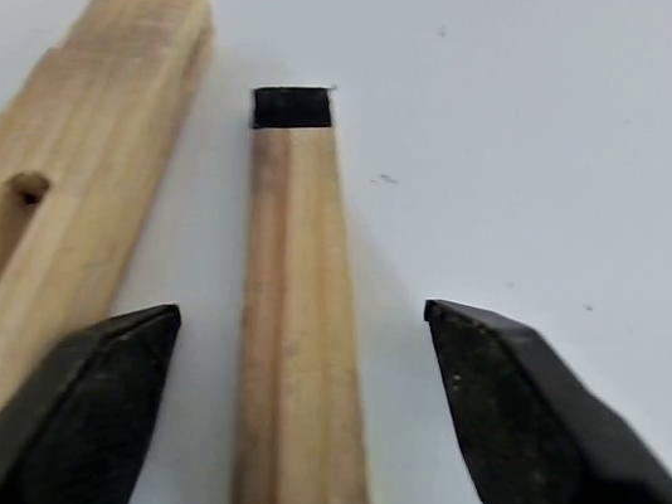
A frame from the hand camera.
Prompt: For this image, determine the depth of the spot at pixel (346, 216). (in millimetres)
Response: 115 mm, roughly.

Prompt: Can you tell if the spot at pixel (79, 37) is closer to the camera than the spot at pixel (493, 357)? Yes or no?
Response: no

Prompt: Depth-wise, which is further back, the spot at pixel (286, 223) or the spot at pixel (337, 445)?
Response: the spot at pixel (286, 223)

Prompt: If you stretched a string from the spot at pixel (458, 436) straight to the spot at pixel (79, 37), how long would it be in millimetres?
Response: Around 148 mm.

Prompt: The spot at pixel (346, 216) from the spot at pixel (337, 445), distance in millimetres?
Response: About 64 mm.

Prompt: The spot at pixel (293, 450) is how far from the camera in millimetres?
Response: 72 mm, roughly.

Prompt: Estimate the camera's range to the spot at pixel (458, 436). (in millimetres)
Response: Approximately 85 mm.

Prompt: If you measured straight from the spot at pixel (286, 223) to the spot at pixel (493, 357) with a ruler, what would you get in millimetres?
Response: Somewhere around 55 mm.

